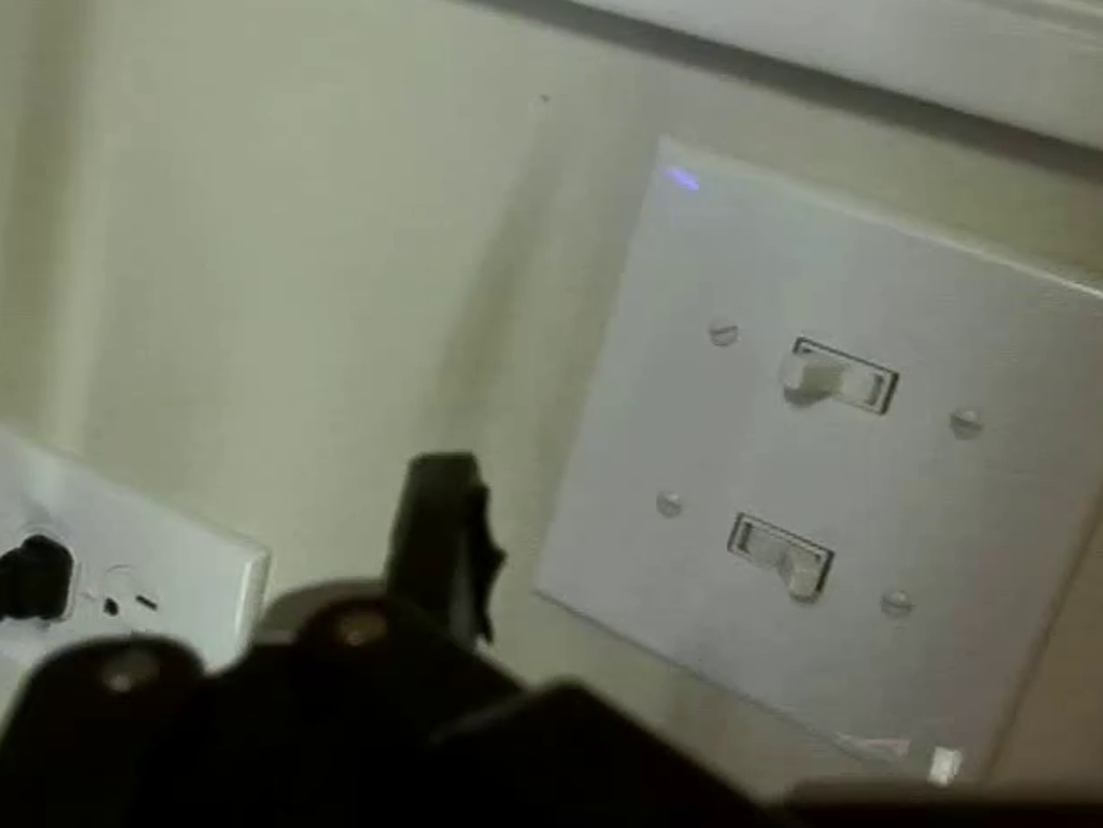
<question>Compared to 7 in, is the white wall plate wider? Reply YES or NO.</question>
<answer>NO</answer>
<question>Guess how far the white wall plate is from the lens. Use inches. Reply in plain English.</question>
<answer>Looks like 12.0 in.</answer>
